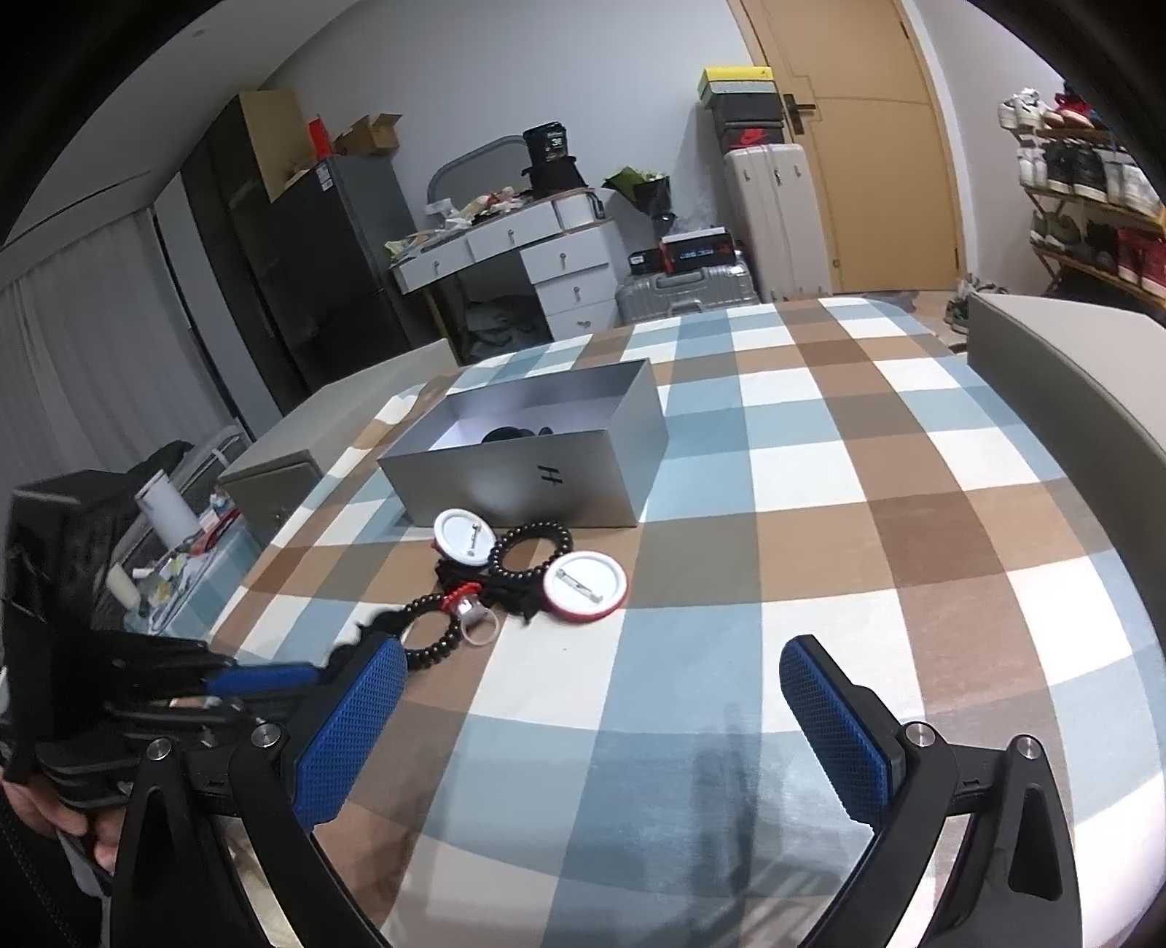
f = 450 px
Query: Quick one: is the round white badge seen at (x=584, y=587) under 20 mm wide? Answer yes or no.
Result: no
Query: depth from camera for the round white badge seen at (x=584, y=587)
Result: 218 mm
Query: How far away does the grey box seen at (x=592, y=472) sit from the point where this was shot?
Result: 239 mm
